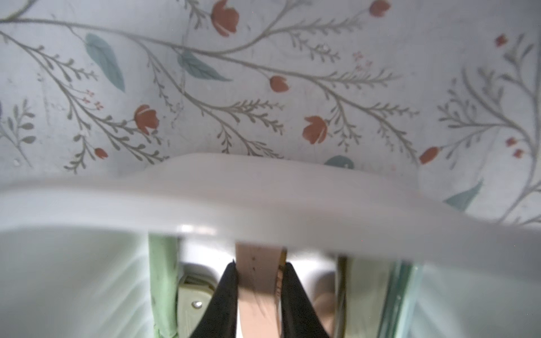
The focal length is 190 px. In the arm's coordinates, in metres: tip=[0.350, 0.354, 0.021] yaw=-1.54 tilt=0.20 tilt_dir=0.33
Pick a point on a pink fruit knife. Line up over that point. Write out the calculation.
Pink fruit knife: at (256, 275)
Where the gripper would land: (263, 273)
Error right in the image ≈ -0.002 m
Error up in the image ≈ 0.007 m
Image right, in the arm's axes = (cos(yaw), sin(yaw)) = (cos(-1.54), sin(-1.54)) = (0.031, -1.000)
Image up, in the arm's axes = (-sin(yaw), cos(yaw)) = (1.000, 0.031)
Move = error right × image right + error up × image up = -0.002 × (0.031, -1.000) + 0.007 × (1.000, 0.031) = (0.007, 0.002) m
New position = tip + move = (0.350, 0.354) + (0.007, 0.002) = (0.357, 0.356) m
Length of the move = √(0.007² + 0.002²) = 0.007 m
Lined up already (within 0.02 m)? 0.007 < 0.02, so yes
